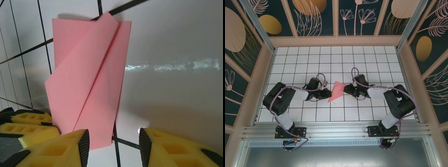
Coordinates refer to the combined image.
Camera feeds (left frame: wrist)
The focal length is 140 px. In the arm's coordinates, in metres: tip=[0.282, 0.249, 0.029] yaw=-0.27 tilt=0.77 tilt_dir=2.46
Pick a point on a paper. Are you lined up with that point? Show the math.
Paper: at (90, 80)
Where the gripper would land if it went straight down: (129, 126)
Gap right in the picture ≈ -0.037 m
Gap up in the picture ≈ 0.033 m
Picture right, in the arm's axes = (cos(yaw), sin(yaw)) = (cos(-0.27), sin(-0.27)) = (0.964, -0.267)
Picture up, in the arm's axes = (-sin(yaw), cos(yaw)) = (0.267, 0.964)
Move = gap right × picture right + gap up × picture up = -0.037 × (0.964, -0.267) + 0.033 × (0.267, 0.964) = (-0.027, 0.042) m
Goal = tip + move = (0.282, 0.249) + (-0.027, 0.042) = (0.255, 0.291) m
Length of the move = √((-0.027)² + 0.042²) = 0.050 m
Lined up (within 0.02 m)? 0.050 ≥ 0.02, so no
